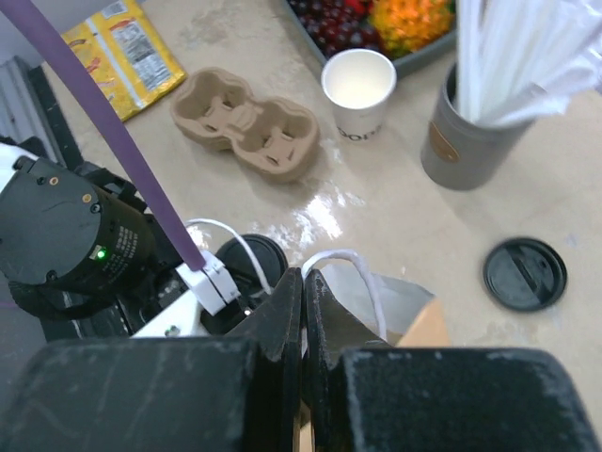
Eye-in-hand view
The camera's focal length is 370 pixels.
Is it the case that the spot at column 392, row 191 is closer to the camera than the takeout coffee @ column 252, row 268? Write 1 for yes and 0 for no.
0

Need depth of the loose black lid @ column 526, row 273 from the camera. In centimetres, please. No need to be exact.
about 46 cm

Is the camera closer to the spot at column 392, row 95 than to the spot at column 136, row 168? Write 1 for yes and 0 for no.
0

does the spot at column 187, row 190 exceed 100 cm in distance from the camera
Write 1 for yes and 0 for no.
0

Would you say the spot at column 471, row 268 lies more than 25 cm from where the camera is? Write 1 for yes and 0 for no.
1

In this picture, how far from the camera is the spot at column 488, row 264? In centimetres, please. No need to be exact.
about 46 cm

Check: the spot at column 0, row 281 nearer than 29 cm to camera? Write 1 for yes and 0 for no.
0

